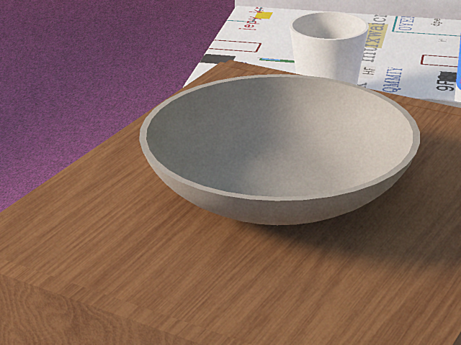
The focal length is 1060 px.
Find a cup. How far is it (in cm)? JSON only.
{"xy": [329, 52], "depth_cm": 114.6}
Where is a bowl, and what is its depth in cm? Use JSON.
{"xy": [279, 146], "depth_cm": 50.2}
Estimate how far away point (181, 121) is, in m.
0.492
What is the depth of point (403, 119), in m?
0.472
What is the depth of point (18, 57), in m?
3.437
